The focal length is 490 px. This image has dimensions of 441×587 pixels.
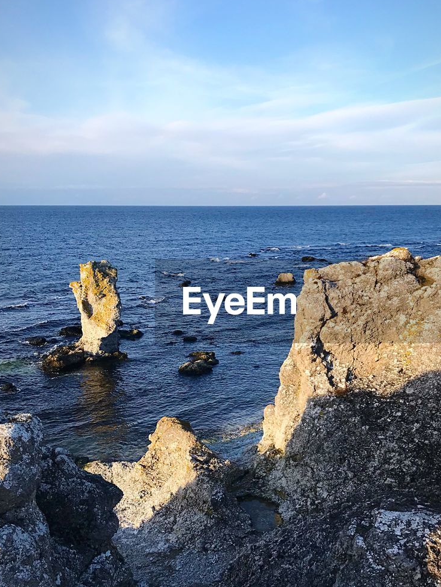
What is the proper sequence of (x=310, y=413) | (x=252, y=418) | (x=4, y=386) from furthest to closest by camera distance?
(x=4, y=386)
(x=252, y=418)
(x=310, y=413)

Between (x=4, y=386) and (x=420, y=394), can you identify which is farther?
(x=4, y=386)

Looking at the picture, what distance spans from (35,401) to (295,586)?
37.8m

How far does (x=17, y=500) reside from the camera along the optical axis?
1003 centimetres

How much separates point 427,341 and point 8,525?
16.9 meters

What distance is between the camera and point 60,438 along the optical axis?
40060mm

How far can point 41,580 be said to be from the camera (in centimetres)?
951

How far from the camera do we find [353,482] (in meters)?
18.9

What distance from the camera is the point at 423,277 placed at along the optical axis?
21.5 metres

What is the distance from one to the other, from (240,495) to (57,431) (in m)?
23.6

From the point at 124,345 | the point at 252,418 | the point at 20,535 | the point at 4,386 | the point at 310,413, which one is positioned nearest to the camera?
the point at 20,535

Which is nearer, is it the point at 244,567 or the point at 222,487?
the point at 244,567

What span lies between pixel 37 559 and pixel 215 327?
59.7m

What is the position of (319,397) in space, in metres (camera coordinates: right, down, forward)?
(4.33, 4.54, 21.17)

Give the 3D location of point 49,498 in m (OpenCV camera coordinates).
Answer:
(-4.26, 5.14, 12.38)

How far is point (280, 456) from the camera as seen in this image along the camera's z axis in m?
23.0

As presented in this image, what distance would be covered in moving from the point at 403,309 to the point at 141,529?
1534 centimetres

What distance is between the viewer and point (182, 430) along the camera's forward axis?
2547cm

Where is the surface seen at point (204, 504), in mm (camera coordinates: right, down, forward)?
(-683, 9066, 21001)

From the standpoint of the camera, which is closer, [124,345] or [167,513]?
[167,513]

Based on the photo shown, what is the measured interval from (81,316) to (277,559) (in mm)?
55199

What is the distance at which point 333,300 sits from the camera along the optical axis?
22.3 metres

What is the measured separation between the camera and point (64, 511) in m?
12.4
